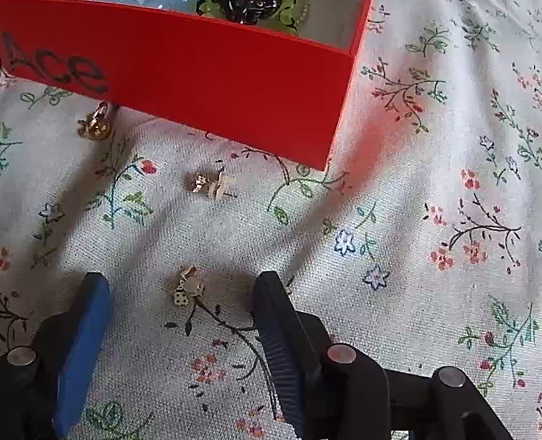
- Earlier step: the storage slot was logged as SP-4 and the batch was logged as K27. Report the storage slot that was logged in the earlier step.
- The storage slot was logged as SP-4.
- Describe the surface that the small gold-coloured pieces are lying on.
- White fabric with a floral print
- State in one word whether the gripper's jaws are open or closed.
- Open
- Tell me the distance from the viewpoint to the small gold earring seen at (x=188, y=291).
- I'd estimate 4.8 inches.
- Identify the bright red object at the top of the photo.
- It is a box with small items inside it.
